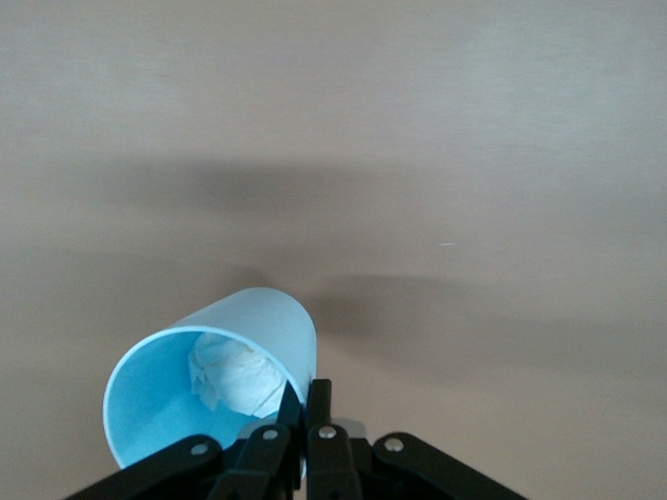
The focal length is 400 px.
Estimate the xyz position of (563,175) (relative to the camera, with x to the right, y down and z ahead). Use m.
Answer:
(0.130, -0.044, 0.229)

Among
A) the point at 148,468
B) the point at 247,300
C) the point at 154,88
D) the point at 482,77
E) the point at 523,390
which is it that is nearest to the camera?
the point at 148,468

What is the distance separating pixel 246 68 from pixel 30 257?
207mm

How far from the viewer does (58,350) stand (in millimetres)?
305

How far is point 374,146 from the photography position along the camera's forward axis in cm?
23.7

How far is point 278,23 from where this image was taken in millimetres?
225

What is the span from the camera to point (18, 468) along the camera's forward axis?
34.3 cm

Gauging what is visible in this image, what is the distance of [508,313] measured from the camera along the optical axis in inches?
10.02

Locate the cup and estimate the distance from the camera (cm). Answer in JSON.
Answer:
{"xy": [156, 401], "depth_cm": 16.5}

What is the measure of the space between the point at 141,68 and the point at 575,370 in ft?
1.088

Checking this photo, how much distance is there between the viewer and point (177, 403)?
0.578 ft

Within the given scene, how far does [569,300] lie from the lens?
248 mm

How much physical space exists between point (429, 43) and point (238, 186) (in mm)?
139

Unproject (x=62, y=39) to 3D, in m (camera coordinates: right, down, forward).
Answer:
(-0.166, -0.129, 0.242)

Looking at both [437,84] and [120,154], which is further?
[120,154]

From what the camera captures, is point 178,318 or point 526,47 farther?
point 178,318

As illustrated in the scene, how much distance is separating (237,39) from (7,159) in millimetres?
178

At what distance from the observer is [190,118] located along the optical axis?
245mm
